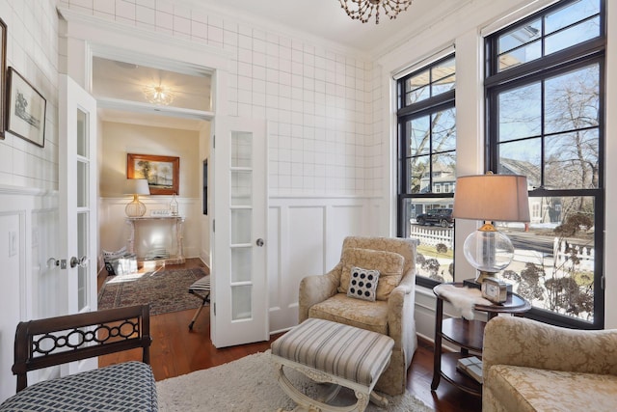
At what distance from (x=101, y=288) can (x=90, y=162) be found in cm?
282

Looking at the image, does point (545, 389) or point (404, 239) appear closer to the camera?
point (545, 389)

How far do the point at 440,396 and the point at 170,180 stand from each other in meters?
5.64

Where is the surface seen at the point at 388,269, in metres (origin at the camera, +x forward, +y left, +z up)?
(2.43, -0.66, -0.52)

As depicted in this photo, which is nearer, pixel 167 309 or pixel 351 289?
pixel 351 289

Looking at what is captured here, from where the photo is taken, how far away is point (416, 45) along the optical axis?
285cm

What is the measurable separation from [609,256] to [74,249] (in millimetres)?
3093

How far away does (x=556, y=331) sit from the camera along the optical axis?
52.2 inches

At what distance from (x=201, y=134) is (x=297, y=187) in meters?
3.87

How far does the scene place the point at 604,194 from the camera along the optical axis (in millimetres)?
1736

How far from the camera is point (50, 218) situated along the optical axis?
187 centimetres

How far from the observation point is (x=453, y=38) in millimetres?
2535

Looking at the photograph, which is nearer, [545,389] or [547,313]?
[545,389]

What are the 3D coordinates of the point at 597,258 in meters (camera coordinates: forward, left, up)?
(1.81, -1.75, -0.32)

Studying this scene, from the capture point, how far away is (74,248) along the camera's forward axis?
1784mm

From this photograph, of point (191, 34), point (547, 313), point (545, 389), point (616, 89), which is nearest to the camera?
point (545, 389)

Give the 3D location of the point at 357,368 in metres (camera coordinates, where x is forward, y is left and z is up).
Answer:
(1.49, -0.24, -0.81)

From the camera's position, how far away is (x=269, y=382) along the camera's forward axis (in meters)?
2.04

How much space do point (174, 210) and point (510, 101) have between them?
565 centimetres

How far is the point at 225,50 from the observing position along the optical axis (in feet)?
8.61

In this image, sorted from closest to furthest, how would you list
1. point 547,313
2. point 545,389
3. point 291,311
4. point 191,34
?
point 545,389 < point 547,313 < point 191,34 < point 291,311

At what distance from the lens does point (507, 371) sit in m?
1.26

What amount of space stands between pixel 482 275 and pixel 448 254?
0.77 metres
